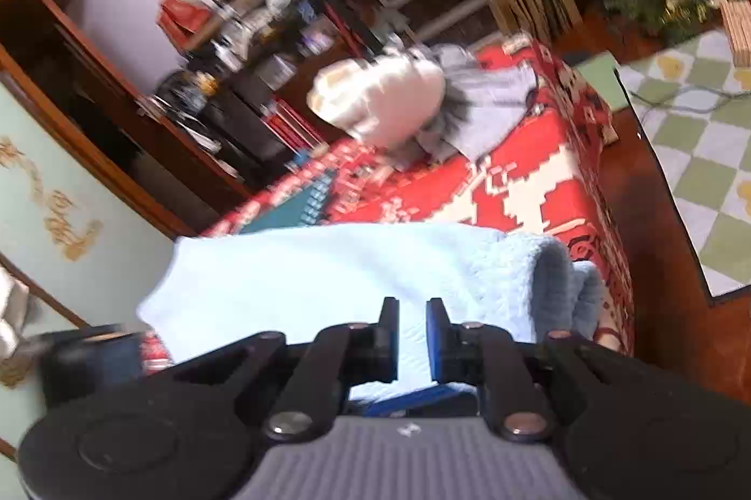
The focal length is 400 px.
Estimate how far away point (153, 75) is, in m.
2.180
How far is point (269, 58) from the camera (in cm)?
181.5
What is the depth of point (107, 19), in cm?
187.6
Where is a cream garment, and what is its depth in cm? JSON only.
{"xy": [379, 101], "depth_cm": 39.1}
